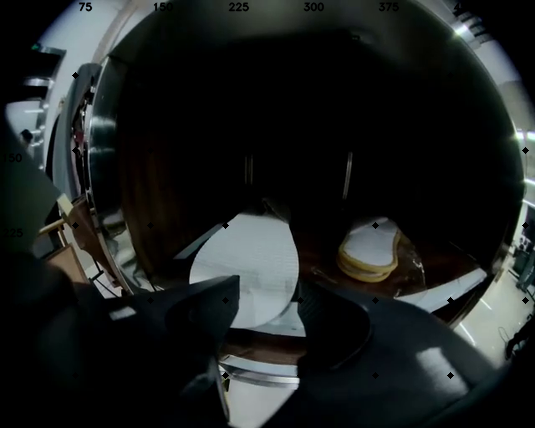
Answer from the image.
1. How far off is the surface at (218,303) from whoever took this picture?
0.062 m.
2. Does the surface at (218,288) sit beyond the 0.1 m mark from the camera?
No.
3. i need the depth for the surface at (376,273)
0.122 m.
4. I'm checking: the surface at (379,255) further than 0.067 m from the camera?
Yes.
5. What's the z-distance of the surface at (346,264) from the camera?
0.148 m.
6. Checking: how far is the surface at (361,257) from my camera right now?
0.143 m.
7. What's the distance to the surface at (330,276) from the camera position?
0.146 m.
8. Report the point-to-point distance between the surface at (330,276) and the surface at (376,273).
0.061 m.
